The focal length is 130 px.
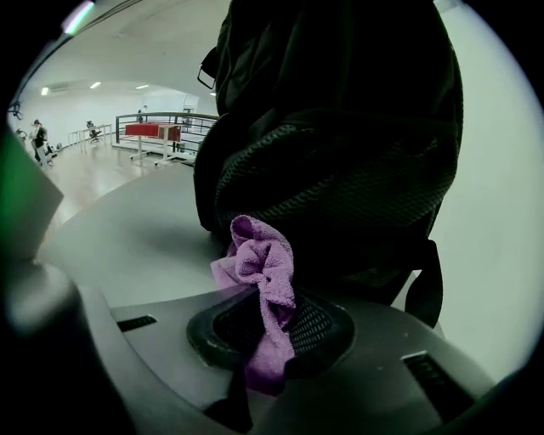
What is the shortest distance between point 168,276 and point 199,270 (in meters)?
0.038

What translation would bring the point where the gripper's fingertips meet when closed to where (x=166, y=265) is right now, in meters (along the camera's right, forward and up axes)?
(-0.126, 0.018, -0.005)

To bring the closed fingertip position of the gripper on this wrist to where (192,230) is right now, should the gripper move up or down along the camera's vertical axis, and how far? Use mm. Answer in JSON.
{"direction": "up", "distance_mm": 34}

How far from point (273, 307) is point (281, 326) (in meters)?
0.017

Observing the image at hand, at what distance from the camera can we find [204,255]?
0.512 ft

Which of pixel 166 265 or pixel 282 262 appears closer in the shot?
pixel 282 262

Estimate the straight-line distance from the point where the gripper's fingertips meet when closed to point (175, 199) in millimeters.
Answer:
252

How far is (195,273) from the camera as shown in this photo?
5.22 inches

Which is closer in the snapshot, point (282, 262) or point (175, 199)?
point (282, 262)

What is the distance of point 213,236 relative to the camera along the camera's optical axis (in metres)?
0.186

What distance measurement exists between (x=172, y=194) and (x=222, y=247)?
0.609ft

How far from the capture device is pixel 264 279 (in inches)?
3.63

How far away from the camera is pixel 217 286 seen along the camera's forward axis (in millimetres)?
128

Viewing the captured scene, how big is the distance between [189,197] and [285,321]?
0.283 meters

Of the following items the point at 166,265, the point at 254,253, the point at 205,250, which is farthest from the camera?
the point at 205,250

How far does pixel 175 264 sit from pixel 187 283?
31 millimetres

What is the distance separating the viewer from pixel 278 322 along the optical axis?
0.081m

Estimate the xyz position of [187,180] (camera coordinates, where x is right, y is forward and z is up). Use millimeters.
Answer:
(-236, 302, 103)

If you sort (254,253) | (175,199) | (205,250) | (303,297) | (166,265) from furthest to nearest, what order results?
(175,199) → (205,250) → (166,265) → (254,253) → (303,297)

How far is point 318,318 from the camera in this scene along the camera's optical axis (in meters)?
0.062

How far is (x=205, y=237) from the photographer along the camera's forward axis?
0.587ft

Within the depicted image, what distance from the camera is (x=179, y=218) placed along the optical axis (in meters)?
0.191

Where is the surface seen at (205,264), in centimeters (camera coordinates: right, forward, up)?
(-8.7, 14.6, -5.9)

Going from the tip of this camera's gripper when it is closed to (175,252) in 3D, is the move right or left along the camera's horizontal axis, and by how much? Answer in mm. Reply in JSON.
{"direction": "left", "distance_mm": 124}

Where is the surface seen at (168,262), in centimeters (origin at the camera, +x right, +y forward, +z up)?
(-13.1, 12.8, -5.6)

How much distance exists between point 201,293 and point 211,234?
94 mm
